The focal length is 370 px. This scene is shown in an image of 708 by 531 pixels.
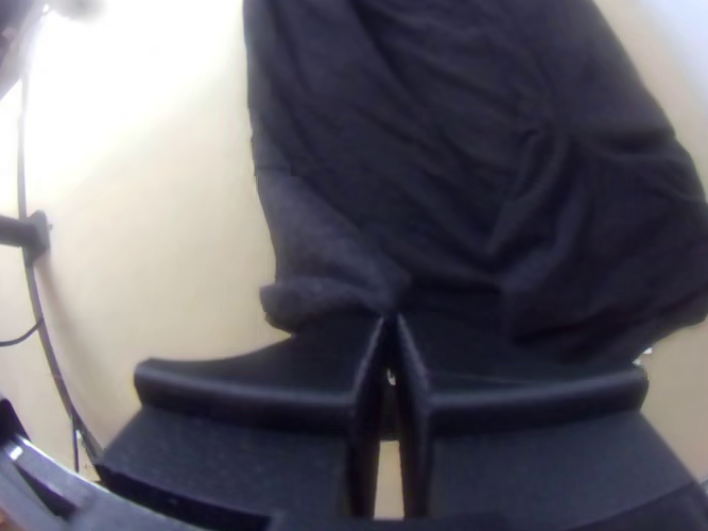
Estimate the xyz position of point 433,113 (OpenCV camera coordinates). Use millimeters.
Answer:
(57, -110, 244)

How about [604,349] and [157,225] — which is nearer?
[604,349]

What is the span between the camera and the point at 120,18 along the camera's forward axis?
0.28 m

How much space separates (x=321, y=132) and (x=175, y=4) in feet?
0.81

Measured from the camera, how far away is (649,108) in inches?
8.87

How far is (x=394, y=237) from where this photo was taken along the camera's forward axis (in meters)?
0.24

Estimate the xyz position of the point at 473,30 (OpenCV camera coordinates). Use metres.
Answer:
(0.096, -0.192, 0.243)

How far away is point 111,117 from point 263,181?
19.0cm

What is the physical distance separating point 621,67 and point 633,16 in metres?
0.13

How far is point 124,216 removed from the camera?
0.27m

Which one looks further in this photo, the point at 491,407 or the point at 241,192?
the point at 241,192

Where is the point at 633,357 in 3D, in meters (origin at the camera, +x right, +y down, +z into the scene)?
(0.225, 0.086, 0.230)

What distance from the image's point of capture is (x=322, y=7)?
246 millimetres

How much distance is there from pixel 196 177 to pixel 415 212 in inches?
6.82

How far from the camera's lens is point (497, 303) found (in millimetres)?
230

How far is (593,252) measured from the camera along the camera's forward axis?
227 mm

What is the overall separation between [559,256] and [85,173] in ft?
1.36

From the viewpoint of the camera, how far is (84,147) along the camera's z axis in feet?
0.91

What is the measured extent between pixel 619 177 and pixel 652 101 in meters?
0.10

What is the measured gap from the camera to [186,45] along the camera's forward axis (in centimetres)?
27.5

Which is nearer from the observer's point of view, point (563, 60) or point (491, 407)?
point (491, 407)
